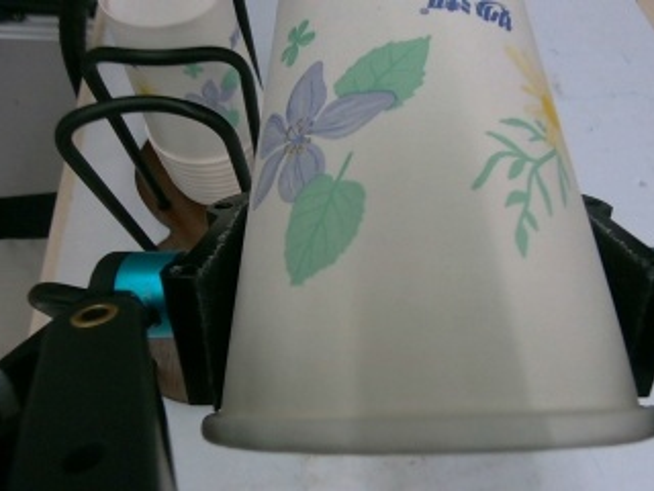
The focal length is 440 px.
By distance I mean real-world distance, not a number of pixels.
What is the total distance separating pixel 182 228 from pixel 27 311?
252 millimetres

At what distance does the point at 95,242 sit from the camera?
0.293m

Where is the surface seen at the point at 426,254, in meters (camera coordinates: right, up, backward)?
(0.014, -0.001, -0.063)

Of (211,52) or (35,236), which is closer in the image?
(211,52)

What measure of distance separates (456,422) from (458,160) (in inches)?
1.52

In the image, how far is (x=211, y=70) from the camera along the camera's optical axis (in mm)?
209

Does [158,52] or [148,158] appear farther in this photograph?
[148,158]

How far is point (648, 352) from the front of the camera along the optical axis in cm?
7.1

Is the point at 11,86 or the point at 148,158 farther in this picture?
the point at 11,86

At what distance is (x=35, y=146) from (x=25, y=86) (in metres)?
0.231

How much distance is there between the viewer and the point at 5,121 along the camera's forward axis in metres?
1.264

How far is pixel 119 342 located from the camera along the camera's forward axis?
0.066m

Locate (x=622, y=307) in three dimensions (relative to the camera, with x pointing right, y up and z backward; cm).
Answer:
(5.2, -1.1, -7.3)

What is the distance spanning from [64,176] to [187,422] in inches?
7.67

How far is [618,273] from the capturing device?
7.3cm

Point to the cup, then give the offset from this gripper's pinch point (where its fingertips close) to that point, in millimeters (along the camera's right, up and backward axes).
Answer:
(415, 205), offset (-6, 14, 45)

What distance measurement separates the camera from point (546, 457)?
23.0 centimetres

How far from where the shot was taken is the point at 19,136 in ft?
4.073
